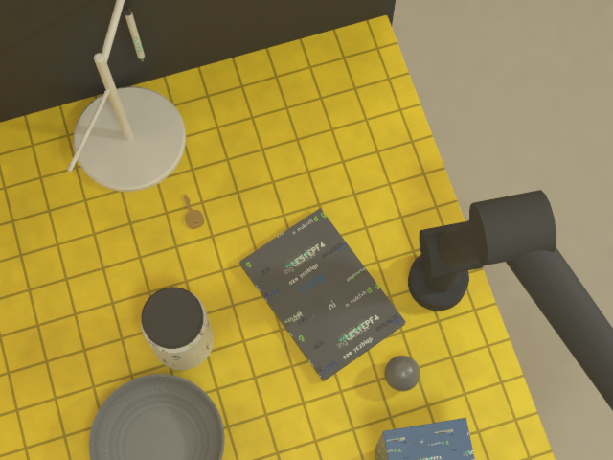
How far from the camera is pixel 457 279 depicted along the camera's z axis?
141.5cm

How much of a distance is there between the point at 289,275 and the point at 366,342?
13.6 centimetres

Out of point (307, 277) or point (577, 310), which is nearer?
point (577, 310)

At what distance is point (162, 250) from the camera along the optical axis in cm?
149.4

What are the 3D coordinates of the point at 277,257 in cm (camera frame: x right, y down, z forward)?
(-3.9, 3.7, 147.7)

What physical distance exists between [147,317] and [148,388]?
131 mm

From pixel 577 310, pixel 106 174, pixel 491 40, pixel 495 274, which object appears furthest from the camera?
pixel 491 40

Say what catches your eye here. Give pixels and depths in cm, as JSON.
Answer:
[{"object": "ball", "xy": [402, 373], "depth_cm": 139.5}, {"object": "pen", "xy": [133, 32], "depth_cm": 141.6}]

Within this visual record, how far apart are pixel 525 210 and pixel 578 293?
98mm

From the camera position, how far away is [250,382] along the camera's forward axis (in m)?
1.437

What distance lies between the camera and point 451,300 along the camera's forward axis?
1.437m

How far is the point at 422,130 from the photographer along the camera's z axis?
1551mm

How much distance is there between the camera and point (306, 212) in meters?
1.512

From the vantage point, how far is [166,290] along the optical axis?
133.9cm

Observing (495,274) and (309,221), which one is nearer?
(309,221)

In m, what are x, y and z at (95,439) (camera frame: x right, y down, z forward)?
(-0.265, 0.263, 1.383)

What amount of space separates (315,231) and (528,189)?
3.620 ft

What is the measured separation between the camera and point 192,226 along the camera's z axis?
4.924ft
